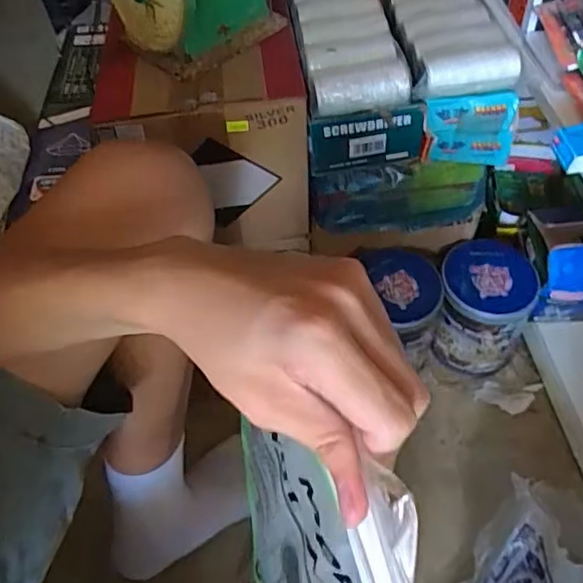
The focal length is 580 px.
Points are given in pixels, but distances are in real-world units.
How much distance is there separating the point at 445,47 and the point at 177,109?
11.02 inches

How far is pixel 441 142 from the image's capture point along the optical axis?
0.59 metres

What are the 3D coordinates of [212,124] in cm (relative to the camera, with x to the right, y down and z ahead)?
(-7.7, -16.3, 53.8)

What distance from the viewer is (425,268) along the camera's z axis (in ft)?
2.36

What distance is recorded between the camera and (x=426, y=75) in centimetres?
53.2

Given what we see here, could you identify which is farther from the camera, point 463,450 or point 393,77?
point 463,450

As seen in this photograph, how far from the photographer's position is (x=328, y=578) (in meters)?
0.30

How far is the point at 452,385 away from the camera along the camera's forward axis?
2.696ft

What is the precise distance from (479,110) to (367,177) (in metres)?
0.14

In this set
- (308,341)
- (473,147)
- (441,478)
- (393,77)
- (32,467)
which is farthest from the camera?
(441,478)

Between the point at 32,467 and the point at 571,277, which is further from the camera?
the point at 571,277

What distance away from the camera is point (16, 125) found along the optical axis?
3.656 feet

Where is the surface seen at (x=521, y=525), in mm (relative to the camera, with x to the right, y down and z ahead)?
(222, 220, 613)

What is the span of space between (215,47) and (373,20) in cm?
17.1

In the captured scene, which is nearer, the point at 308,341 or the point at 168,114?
the point at 308,341

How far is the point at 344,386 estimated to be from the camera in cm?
22.0

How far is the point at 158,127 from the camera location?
53.3 centimetres

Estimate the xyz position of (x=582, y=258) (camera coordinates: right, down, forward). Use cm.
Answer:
(33.1, -4.2, 66.8)

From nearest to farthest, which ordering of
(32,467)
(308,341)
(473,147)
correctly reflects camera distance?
(308,341) < (32,467) < (473,147)

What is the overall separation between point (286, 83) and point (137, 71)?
0.16 meters

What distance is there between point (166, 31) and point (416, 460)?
598 millimetres

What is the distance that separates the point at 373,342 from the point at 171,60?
0.44 metres

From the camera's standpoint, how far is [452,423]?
0.80 m
